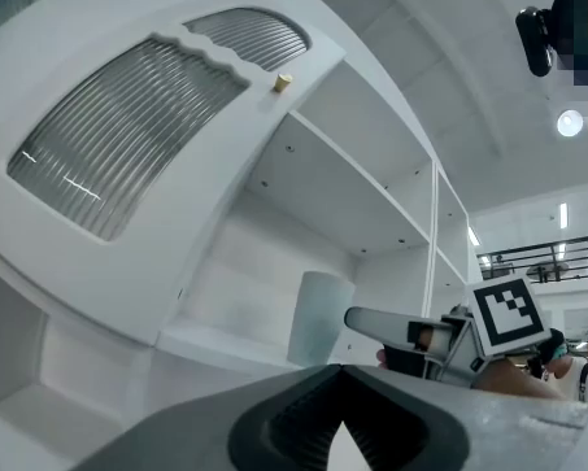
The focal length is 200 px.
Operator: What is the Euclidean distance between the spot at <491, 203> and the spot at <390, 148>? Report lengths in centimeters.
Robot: 539.4 cm.
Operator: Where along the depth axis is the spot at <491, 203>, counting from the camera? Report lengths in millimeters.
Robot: 3396 mm.
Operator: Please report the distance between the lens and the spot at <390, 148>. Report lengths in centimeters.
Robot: 54.3 cm.
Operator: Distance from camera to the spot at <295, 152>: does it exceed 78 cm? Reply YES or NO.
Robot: NO.
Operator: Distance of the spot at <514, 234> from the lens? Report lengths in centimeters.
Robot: 301.8 cm.
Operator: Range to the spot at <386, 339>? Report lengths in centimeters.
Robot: 14.7 cm.
